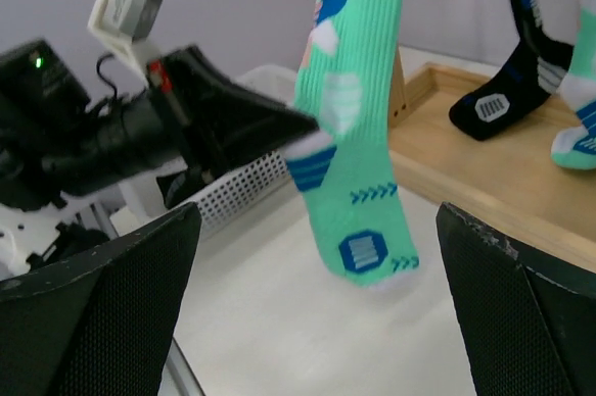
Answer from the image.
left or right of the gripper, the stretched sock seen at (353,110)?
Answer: Right.
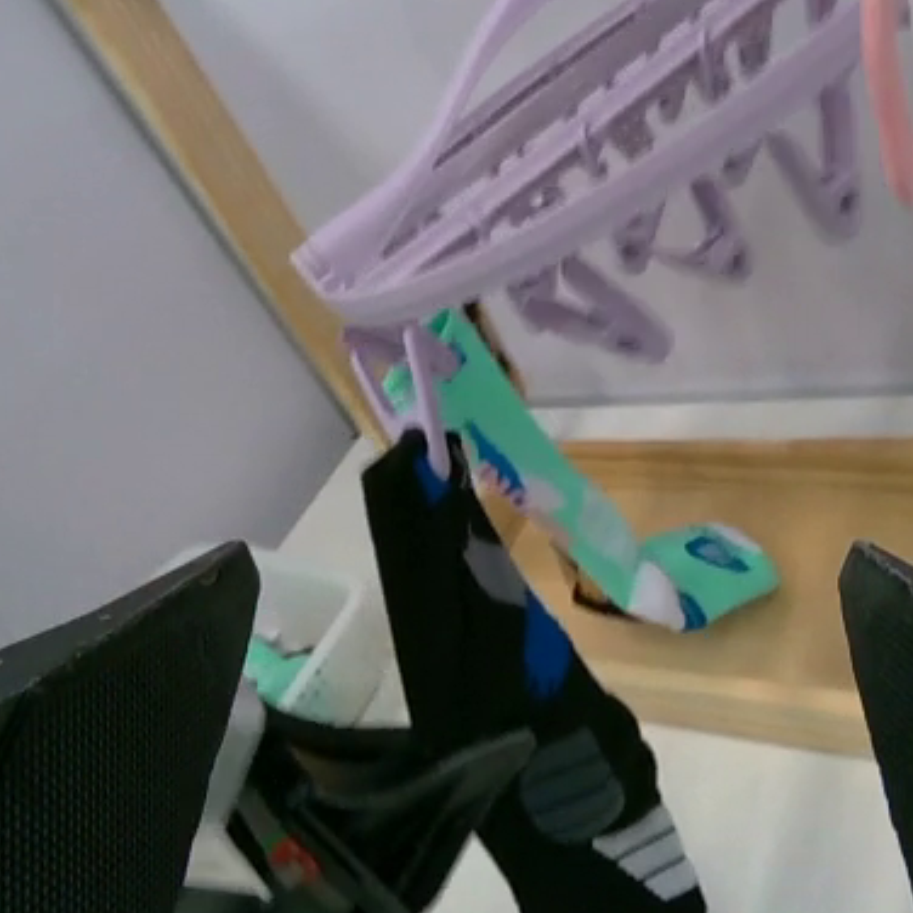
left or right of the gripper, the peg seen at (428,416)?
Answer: Left.
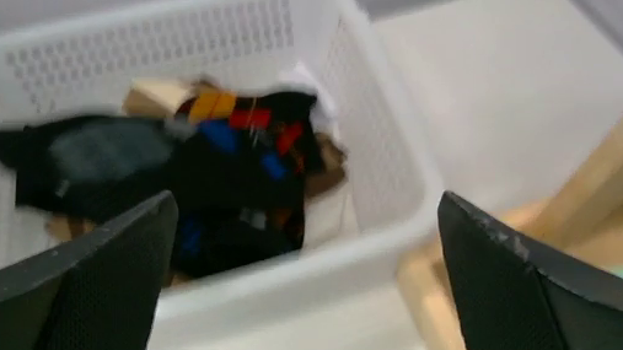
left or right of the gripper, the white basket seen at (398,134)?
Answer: Right.
